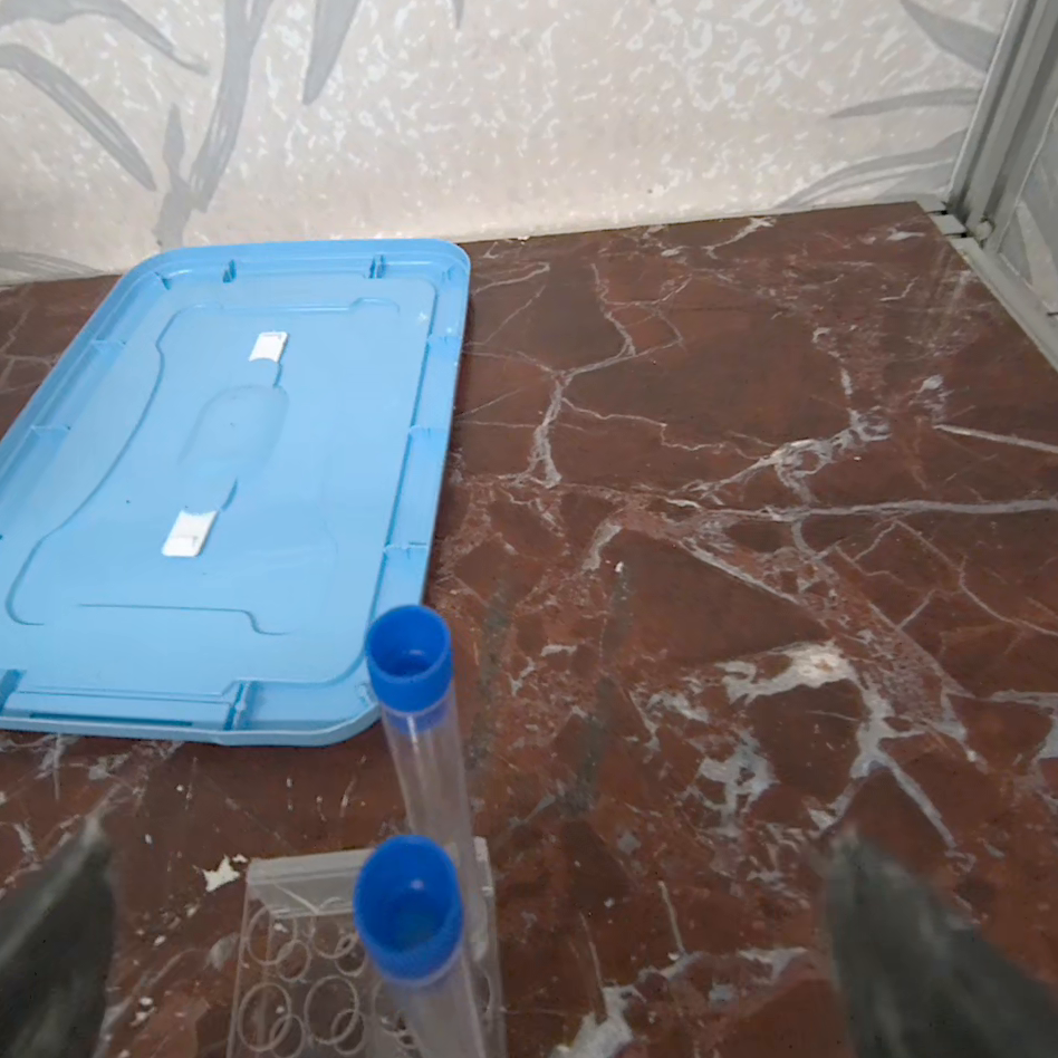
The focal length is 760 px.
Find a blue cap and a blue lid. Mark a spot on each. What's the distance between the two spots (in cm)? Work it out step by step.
Blue cap: pixel (411, 914), depth ≈ 11.1 cm
Blue lid: pixel (165, 560), depth ≈ 36.4 cm
Offset in the image plane ≈ 13.5 cm
Depth offset = 36.4 − 11.1 = 25.3 cm
Straight-line distance = √(offset in the image plane² + depth offset²) = √(13.5² + 25.3²) = 28.7 cm
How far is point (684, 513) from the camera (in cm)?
35.9
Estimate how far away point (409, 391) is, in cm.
43.0
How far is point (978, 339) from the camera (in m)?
0.421
